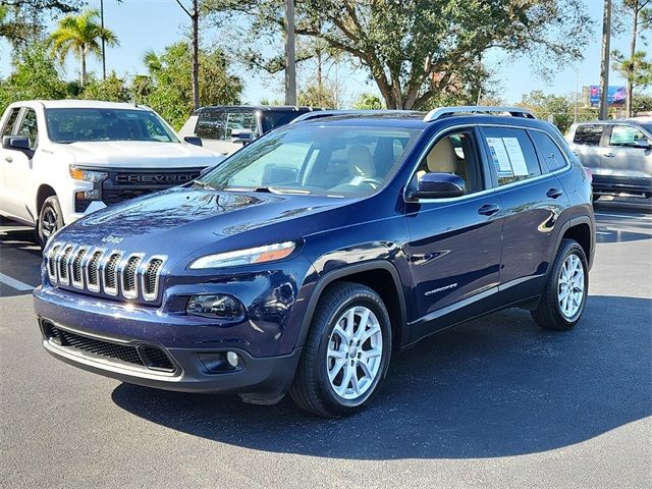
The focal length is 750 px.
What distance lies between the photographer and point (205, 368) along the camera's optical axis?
366 cm

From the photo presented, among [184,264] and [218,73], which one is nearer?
[184,264]

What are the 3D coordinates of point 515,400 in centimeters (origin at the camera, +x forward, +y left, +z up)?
(443, -112, -92)

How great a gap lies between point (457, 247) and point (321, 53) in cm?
2167

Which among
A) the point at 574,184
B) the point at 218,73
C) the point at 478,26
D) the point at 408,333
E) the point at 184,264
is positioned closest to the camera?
the point at 184,264

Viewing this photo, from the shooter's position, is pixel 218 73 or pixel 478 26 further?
pixel 218 73

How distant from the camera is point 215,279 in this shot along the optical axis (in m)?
3.62

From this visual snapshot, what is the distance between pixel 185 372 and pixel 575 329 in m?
3.67

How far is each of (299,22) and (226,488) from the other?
22336 millimetres

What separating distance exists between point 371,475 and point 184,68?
82.9 ft

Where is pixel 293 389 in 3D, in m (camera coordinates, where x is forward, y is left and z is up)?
(3.94, 0.17, -0.76)

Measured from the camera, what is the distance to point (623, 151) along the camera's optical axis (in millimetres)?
15578

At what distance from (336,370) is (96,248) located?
1432 mm

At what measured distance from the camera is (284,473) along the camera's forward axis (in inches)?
137

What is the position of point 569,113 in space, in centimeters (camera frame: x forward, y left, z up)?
(6762, -2190, 1175)

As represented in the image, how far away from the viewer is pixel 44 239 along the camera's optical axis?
8.53m

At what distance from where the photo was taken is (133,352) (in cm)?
379

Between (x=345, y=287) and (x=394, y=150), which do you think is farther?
(x=394, y=150)

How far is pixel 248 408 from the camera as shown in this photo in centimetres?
427

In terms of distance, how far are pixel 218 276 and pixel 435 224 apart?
157 centimetres

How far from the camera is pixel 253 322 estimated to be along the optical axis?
3625mm

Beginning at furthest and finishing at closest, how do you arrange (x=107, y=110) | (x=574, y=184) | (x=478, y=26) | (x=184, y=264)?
(x=478, y=26)
(x=107, y=110)
(x=574, y=184)
(x=184, y=264)

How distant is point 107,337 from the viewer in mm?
3754
